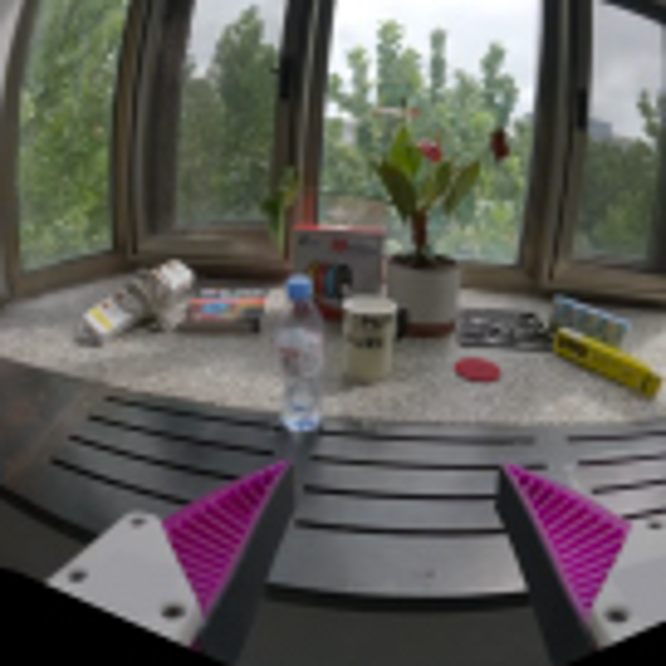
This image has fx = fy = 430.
> What's the spatial distance between the spot at (604, 604) and the spot at (374, 443) (centimeters)? A rough figure will do.
53 centimeters.
> What's the spatial distance between the spot at (149, 408) and the spot at (330, 41) (centimeters)? A rough figure will do.
107 centimeters.
> What's the spatial distance between the spot at (139, 227) and the spot at (257, 423) (centimeters)? A rough figure will do.
94 centimeters.
